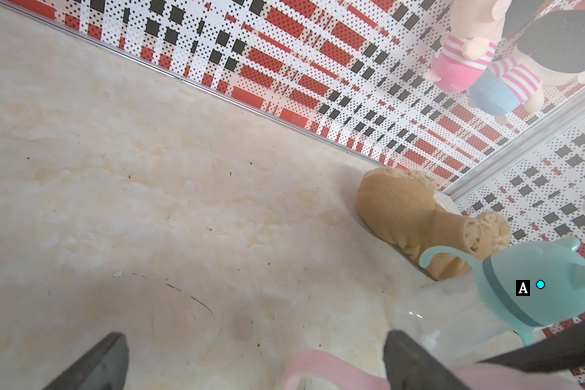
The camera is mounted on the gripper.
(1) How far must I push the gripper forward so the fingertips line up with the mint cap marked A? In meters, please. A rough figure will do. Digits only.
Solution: 0.12
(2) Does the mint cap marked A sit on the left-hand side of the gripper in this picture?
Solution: No.
